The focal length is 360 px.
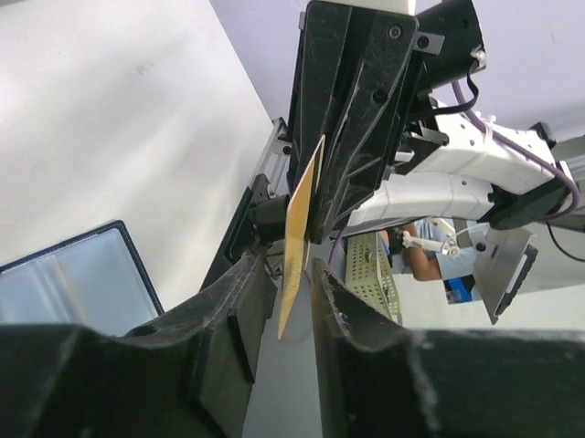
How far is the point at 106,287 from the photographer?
27.2 centimetres

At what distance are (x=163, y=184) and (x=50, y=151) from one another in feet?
0.376

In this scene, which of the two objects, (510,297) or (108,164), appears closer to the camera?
(108,164)

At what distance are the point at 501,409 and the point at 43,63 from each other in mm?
357

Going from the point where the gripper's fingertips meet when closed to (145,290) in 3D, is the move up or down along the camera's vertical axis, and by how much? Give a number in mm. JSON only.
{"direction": "down", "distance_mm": 46}

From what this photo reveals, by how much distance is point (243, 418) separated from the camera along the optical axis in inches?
4.27

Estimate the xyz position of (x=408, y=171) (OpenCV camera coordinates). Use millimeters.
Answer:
(100, -42, 318)

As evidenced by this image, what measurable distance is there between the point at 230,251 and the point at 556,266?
2653 millimetres

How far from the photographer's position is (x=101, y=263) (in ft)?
0.898

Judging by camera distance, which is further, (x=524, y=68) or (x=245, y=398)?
(x=524, y=68)

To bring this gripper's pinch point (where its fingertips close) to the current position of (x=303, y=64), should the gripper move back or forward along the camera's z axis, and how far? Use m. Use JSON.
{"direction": "forward", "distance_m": 0.028}

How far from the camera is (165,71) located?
42.5cm

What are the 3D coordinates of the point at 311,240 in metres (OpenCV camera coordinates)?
(0.008, 0.010, 0.167)

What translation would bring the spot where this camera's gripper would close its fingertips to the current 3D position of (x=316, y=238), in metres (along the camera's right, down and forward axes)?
(0.015, -0.007, 0.015)

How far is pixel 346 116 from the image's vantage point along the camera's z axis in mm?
172

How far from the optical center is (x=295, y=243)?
15.6 centimetres

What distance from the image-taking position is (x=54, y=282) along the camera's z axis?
0.781ft

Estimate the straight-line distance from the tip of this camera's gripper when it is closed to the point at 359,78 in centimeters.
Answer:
9.3

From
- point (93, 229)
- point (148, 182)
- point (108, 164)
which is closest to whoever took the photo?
point (93, 229)

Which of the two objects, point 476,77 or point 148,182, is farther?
point 476,77

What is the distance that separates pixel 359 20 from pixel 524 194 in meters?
0.340

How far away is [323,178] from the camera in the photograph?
167 mm

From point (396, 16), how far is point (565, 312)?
2.753 meters

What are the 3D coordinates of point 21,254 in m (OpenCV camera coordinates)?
(-0.178, 0.024, 0.231)

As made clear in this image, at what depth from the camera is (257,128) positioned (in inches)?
24.87

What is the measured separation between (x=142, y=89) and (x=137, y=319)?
0.238 meters

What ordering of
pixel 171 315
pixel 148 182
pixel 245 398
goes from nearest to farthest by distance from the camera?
pixel 171 315 → pixel 245 398 → pixel 148 182
